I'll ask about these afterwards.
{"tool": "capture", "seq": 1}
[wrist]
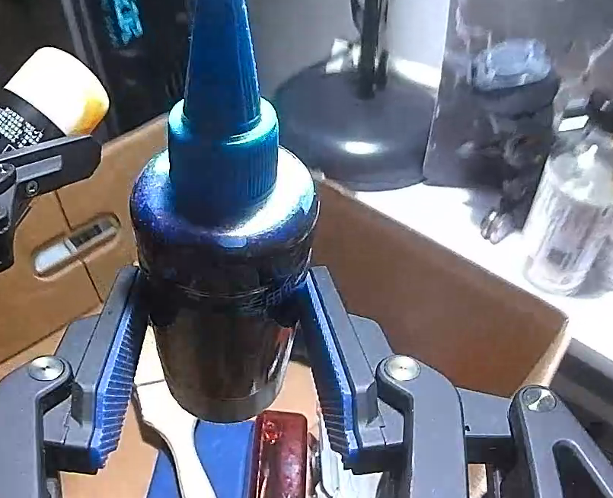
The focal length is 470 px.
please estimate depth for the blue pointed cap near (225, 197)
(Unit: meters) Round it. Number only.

0.08

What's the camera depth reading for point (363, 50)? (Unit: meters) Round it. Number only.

0.31

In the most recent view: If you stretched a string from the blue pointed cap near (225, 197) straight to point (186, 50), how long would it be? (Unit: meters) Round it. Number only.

0.36

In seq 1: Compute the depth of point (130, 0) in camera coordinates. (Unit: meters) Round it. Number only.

0.33

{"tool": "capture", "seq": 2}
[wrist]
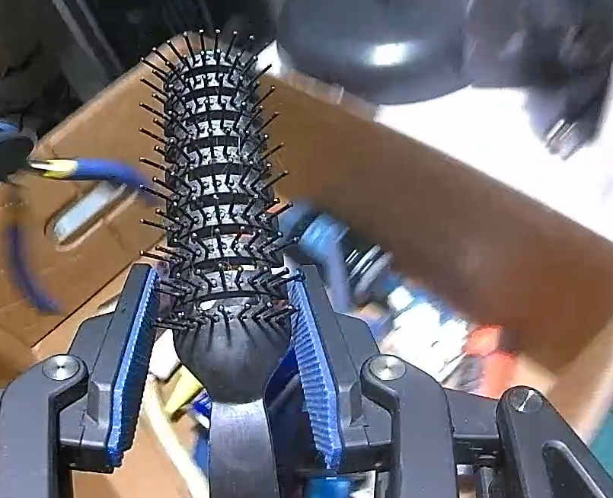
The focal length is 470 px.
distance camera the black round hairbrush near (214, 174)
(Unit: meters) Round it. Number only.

0.12

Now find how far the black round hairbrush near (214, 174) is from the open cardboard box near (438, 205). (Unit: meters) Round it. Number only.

0.15

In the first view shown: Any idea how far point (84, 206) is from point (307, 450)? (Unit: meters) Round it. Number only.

0.25

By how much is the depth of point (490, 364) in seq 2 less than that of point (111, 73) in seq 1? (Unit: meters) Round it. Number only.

0.09

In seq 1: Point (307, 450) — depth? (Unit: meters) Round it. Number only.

0.30

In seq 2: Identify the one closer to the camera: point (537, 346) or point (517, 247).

point (517, 247)

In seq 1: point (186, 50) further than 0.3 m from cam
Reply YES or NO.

YES.

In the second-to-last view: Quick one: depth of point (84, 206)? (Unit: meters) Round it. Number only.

0.35

